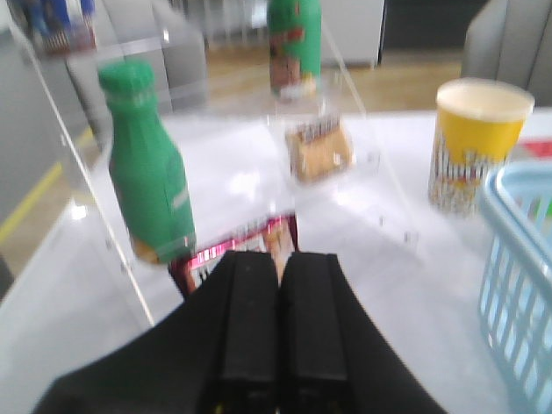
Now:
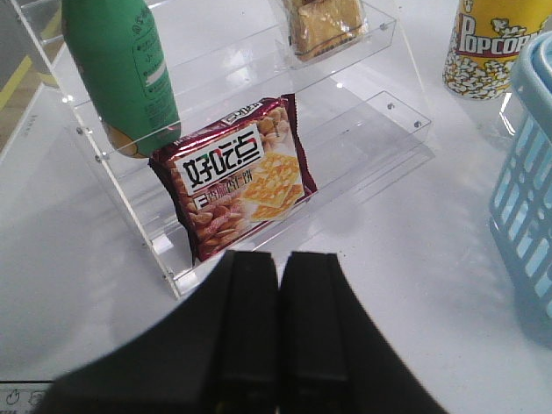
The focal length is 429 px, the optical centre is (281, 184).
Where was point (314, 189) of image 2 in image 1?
hidden
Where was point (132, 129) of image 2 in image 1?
[154, 240]
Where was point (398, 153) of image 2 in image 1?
[391, 264]
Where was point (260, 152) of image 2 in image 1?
hidden
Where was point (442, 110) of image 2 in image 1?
[429, 224]
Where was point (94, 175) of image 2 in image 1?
[112, 286]
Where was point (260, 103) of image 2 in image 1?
[265, 219]
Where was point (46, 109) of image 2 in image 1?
[74, 227]
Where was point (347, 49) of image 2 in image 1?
[340, 177]
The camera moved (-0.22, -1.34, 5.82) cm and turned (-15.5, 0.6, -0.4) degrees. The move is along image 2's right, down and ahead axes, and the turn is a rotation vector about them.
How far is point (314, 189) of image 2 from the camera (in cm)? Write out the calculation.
Same point in image 1: hidden, so can't triangulate
Estimated depth: about 46.8 cm
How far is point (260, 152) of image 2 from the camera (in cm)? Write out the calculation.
Same point in image 1: hidden, so can't triangulate
Estimated depth: about 39.3 cm
